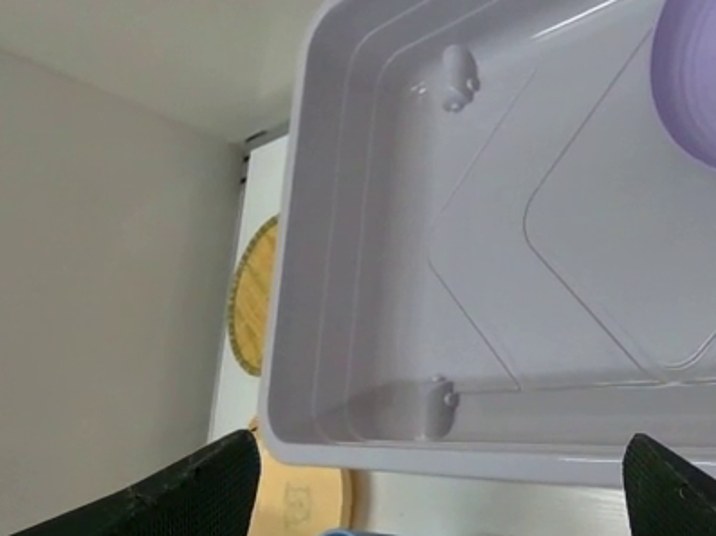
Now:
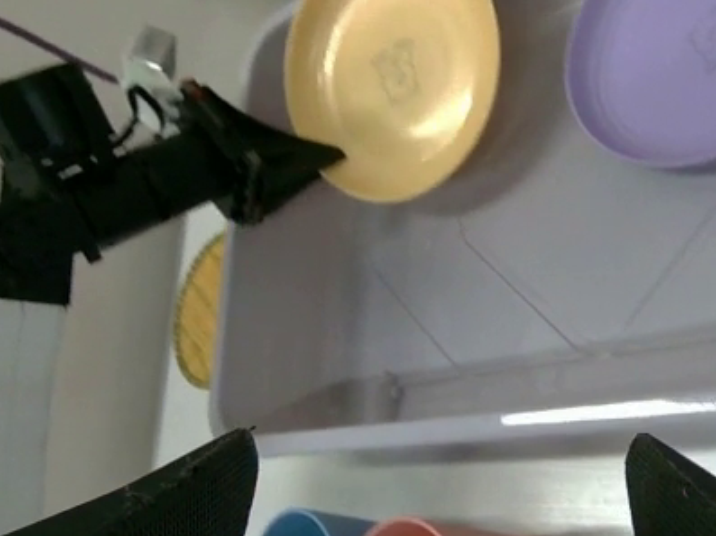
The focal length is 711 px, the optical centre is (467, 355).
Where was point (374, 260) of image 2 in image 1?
[431, 256]
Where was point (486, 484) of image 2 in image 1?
[540, 507]
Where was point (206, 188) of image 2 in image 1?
moved
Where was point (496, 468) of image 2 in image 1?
[552, 491]
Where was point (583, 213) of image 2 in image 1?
[659, 223]
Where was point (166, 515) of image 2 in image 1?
on the gripper
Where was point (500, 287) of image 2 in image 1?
[564, 298]
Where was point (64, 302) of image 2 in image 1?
moved
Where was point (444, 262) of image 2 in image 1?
[505, 265]
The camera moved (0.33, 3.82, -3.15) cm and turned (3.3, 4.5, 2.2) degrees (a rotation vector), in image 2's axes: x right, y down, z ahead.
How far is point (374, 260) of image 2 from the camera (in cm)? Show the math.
Same point in image 1: (431, 256)
Lens distortion: small
Corrected for the turn = (431, 256) rotated by (-3.3, -4.5, -2.2) degrees = (372, 299)
Shift in y = 299 - 260 = 39 px
Pixels from centre = 299 - 355 = -56 px
Depth = (focal length × move down - pixels from centre × move ahead) / shift = (711 × 3.82 - (-56) × (-3.15)) / 39 = (2716.02 - 176.4) / 39 = 2539.62 / 39 = 65.1 cm
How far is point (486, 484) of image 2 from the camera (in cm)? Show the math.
Same point in image 1: (540, 507)
Lens distortion: small
Corrected for the turn = (540, 507) rotated by (-3.3, -4.5, -2.2) degrees = (491, 548)
Shift in y = 548 - 484 = 64 px
Pixels from centre = 548 - 355 = 193 px
Depth = (focal length × move down - pixels from centre × move ahead) / shift = (711 × 3.82 - 193 × (-3.15)) / 64 = (2716.02 - (-607.95)) / 64 = 3323.97 / 64 = 51.9 cm
